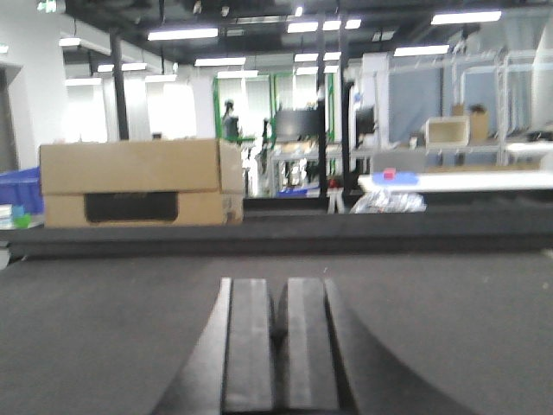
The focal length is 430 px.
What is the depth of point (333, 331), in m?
0.091
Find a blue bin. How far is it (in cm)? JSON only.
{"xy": [20, 186], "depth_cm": 169.7}
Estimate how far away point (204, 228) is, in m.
1.047
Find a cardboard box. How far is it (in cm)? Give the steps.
Position in the image: (179, 181)
Edges: (41, 185), (242, 181)
Apparent size = √((242 − 41)² + (185 − 181)²) = 201 px
Real size ≈ 51.3 cm
Distance from the camera = focal length × real size ÷ apparent size = 430 × 51.3 ÷ 201 = 109.7 cm
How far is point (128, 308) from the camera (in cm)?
77.1
